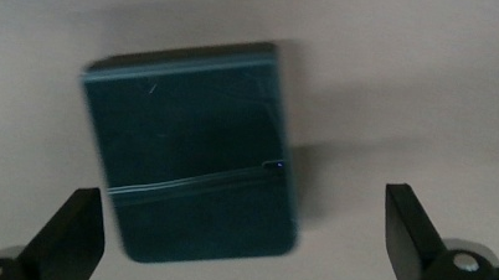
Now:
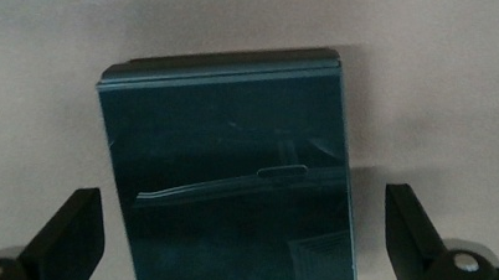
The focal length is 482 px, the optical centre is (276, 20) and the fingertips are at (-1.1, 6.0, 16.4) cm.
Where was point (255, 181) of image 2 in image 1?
[214, 154]
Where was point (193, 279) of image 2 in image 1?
[167, 235]
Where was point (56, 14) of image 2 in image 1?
[46, 20]
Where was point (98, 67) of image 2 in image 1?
[81, 63]
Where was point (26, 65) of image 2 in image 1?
[21, 63]
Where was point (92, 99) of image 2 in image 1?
[76, 90]
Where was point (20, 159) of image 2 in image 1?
[18, 142]
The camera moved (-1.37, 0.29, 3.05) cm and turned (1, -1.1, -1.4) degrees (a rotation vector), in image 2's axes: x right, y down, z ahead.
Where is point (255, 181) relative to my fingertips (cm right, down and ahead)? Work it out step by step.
Match in image 1: (214, 154)
Lens distortion: small
With the camera's turn undone = (214, 154) rotated by (-1, 1.1, 1.4) degrees = (220, 161)
Parallax in x = 220 - 255 = -35 px
Pixels from centre = 220 - 276 = -56 px
Depth = (focal length × move right - pixels from centre × move ahead) / parallax = (482 × (-1.37) - (-56) × 3.05) / (-35) = (-660.34 - (-170.8)) / (-35) = -489.54 / (-35) = 14.0 cm
Right of the camera = (x - centre x) × depth / focal length = (255 - 276) × 14.0 / 482 = -0.6 cm
Down from the camera = (y - centre y) × depth / focal length = (181 - 20) × 14.0 / 482 = 4.7 cm
From the fingertips = (right, down, depth) - fingertips = (-0.6, 4.7, 14.0) - (-1.1, 6.0, 16.4) = (0.5, -1.3, -2.4) cm
Between the fingers? maybe
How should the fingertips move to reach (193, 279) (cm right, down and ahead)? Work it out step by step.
Match in image 1: (167, 235)
Lens distortion: small
With the camera's turn undone = (167, 235) rotated by (-1, 1.1, 1.4) degrees = (171, 242)
Parallax in y = 242 - 279 = -37 px
Pixels from centre = 242 - 20 = 222 px
Depth = (focal length × move down - pixels from centre × move ahead) / parallax = (482 × 0.29 - 222 × 3.05) / (-37) = (139.78 - 677.1) / (-37) = -537.32 / (-37) = 14.5 cm
Right of the camera = (x - centre x) × depth / focal length = (193 - 276) × 14.5 / 482 = -2.5 cm
Down from the camera = (y - centre y) × depth / focal length = (279 - 20) × 14.5 / 482 = 7.8 cm
From the fingertips = (right, down, depth) - fingertips = (-2.5, 7.8, 14.5) - (-1.1, 6.0, 16.4) = (-1.4, 1.8, -1.9) cm
Between the fingers? maybe
